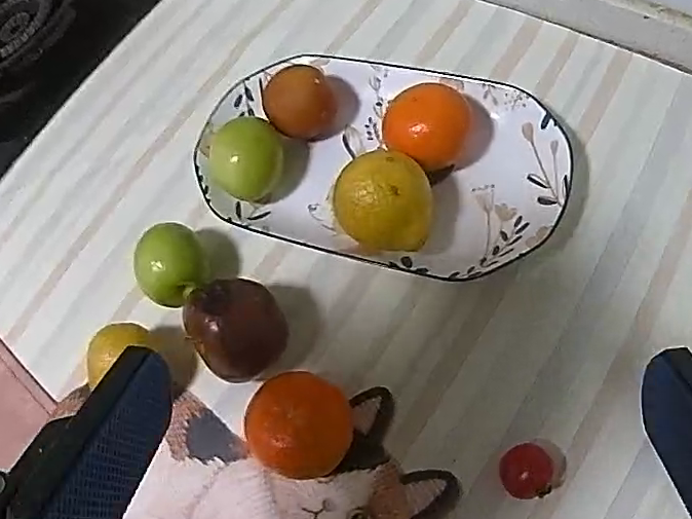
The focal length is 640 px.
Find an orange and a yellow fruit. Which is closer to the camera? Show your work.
Orange: at (297, 420), depth ≈ 31.6 cm
Yellow fruit: at (383, 192), depth ≈ 36.5 cm
Comparison: 31.6 < 36.5
Answer: orange
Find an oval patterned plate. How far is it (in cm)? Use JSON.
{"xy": [502, 197], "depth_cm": 41.3}
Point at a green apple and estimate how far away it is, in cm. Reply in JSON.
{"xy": [171, 262], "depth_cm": 38.1}
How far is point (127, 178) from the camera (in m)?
0.482
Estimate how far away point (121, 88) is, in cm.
54.0
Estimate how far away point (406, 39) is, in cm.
51.1
